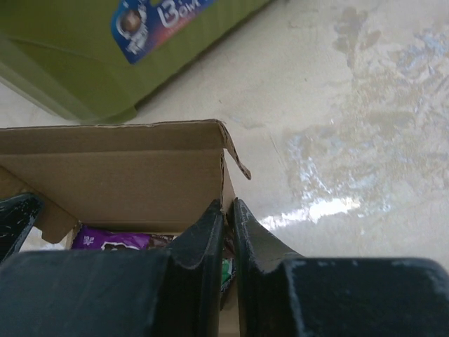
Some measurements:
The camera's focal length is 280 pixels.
To open up space between the gripper and the olive-green fruit bin at pixel 63,60, which way should the gripper move sideways?
[A] right
[B] left
Answer: A
Which way must the purple candy bag at pixel 89,238 move to be centred horizontally in the photo, right or left?
[A] left
[B] right
Answer: B
In the camera's frame, what displacement brings the box at pixel 136,178 to where the purple candy bag at pixel 89,238 is? Give left/right, up/down and forward/back.
[A] 51 millimetres to the right, 44 millimetres down, 48 millimetres forward
[B] 51 millimetres to the left, 44 millimetres down, 48 millimetres forward
[C] 51 millimetres to the right, 44 millimetres up, 48 millimetres forward
[D] 51 millimetres to the left, 44 millimetres up, 48 millimetres forward
Answer: B
Down or up in the picture: which way must the olive-green fruit bin at pixel 63,60 go to end up at the purple candy bag at pixel 89,238?
[A] up
[B] down
Answer: B
